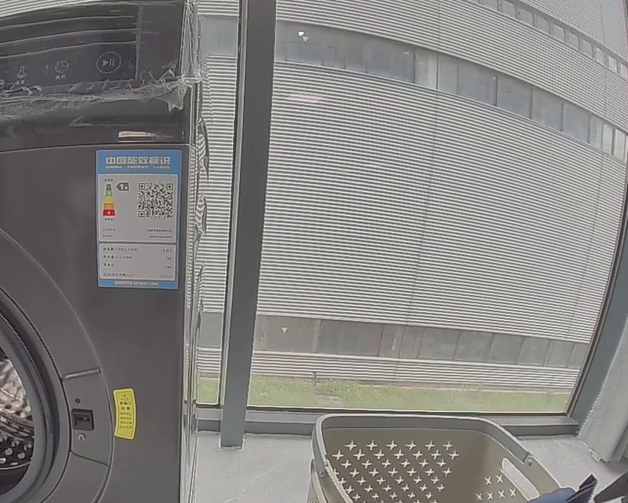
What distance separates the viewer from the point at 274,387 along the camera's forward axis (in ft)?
3.843

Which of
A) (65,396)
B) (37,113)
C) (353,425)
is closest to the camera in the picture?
(37,113)

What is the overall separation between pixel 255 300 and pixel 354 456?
0.469 m

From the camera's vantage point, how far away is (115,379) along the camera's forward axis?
0.958 ft

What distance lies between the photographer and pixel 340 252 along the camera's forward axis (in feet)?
3.844

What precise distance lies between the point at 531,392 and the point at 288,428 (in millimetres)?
1030

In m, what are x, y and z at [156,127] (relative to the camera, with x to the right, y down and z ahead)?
(-0.111, -0.099, 0.280)

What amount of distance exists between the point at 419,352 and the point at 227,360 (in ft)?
2.192

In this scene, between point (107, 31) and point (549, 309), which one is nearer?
point (107, 31)

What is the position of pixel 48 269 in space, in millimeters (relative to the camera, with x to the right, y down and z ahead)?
(-213, 4, 271)

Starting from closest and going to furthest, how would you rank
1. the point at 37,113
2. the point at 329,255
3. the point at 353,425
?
the point at 37,113 < the point at 353,425 < the point at 329,255

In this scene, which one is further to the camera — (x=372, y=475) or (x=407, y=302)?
(x=407, y=302)

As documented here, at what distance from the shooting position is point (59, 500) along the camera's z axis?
11.61 inches

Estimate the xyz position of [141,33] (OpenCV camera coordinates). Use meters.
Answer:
(-0.115, -0.172, 0.268)

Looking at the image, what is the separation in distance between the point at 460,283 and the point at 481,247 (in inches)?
5.28

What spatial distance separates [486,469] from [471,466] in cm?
3.1

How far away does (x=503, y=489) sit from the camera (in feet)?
1.972

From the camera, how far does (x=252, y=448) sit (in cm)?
101.6

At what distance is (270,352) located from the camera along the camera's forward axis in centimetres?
115.6

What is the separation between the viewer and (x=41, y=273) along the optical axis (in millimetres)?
270

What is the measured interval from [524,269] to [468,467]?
0.880m

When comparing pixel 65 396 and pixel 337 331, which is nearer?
pixel 65 396

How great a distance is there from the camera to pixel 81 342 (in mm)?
285
